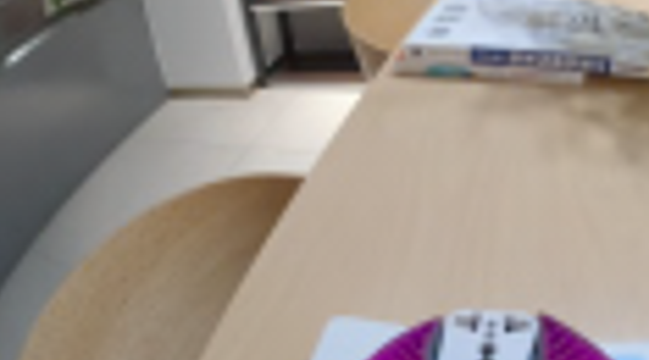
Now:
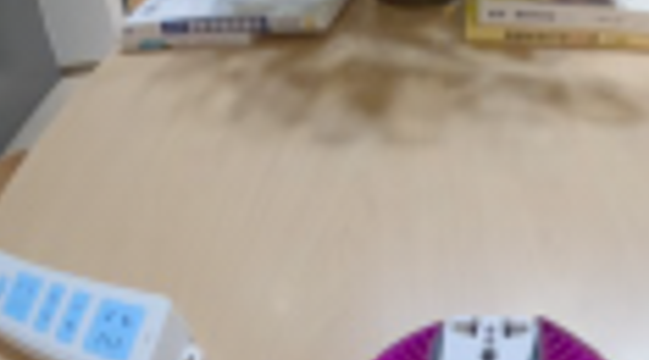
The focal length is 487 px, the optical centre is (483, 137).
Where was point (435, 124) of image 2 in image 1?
out of view
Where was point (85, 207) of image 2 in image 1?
[479, 254]
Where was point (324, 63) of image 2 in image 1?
out of view
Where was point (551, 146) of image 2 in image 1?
out of view
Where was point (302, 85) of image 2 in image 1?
out of view
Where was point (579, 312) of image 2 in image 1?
out of view
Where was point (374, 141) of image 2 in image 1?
out of view
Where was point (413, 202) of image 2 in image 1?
out of view
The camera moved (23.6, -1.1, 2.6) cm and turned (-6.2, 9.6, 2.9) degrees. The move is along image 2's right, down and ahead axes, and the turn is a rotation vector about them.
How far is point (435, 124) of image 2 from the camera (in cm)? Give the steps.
In image 1: out of view, so can't triangulate
Depth by eye ≈ 33.5 cm
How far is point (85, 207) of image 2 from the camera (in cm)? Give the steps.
In image 1: (479, 254)
Lens distortion: too large to triangulate
Depth by eye ≈ 25.2 cm
